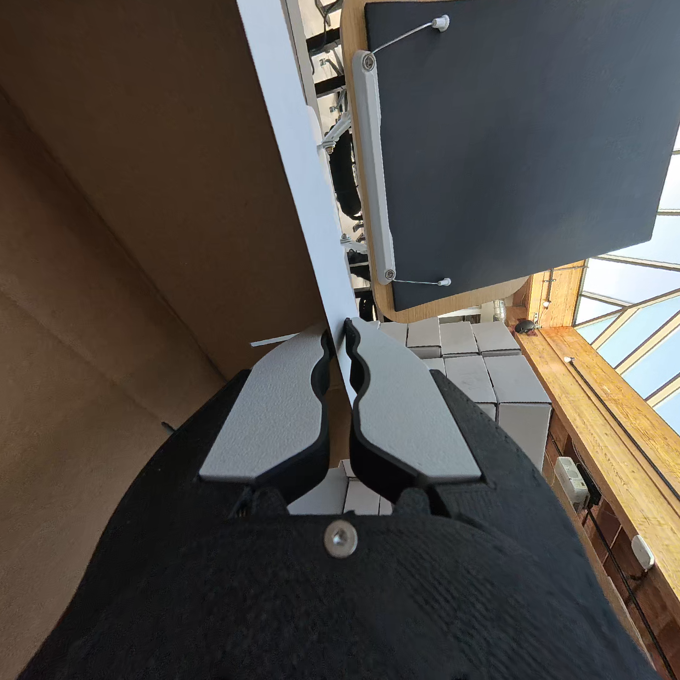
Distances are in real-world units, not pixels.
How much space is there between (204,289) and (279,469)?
118mm

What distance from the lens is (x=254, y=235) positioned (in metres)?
0.128

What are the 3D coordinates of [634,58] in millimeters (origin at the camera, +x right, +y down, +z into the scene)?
(339, -325, 329)

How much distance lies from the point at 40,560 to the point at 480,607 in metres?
0.147

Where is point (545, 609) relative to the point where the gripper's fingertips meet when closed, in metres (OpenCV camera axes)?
(0.030, 0.047, -0.103)

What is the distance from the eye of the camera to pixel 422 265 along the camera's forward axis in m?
0.352

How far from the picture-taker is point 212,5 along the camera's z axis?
0.081 m

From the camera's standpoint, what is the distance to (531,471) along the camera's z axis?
0.065 metres

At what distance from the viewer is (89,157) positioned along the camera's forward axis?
0.111 m

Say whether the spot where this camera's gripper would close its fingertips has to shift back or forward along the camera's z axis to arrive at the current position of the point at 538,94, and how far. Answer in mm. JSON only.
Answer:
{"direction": "forward", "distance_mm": 170}

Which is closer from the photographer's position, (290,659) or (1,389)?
(290,659)

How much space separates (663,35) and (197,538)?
620 millimetres

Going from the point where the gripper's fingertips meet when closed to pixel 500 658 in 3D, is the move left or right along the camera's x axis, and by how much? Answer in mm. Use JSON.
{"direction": "right", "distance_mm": 21}

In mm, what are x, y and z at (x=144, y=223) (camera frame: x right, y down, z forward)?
(-88, -52, 128)

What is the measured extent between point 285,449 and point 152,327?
0.123 m

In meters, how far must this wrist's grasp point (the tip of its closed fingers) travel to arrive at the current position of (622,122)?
0.486

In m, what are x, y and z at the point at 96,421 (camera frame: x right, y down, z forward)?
(-0.104, 0.035, 0.122)

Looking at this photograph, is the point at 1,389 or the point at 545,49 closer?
the point at 1,389

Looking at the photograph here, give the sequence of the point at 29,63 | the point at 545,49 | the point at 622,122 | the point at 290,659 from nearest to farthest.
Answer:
the point at 290,659 → the point at 29,63 → the point at 545,49 → the point at 622,122

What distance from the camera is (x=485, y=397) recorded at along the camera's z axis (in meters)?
0.343

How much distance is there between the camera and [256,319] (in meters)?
0.162

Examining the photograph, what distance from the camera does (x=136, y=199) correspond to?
121mm

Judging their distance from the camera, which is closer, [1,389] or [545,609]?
[545,609]

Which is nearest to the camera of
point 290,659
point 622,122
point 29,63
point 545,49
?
point 290,659

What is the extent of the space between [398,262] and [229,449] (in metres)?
0.313

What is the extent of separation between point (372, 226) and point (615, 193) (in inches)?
14.08

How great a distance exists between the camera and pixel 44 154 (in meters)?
0.111
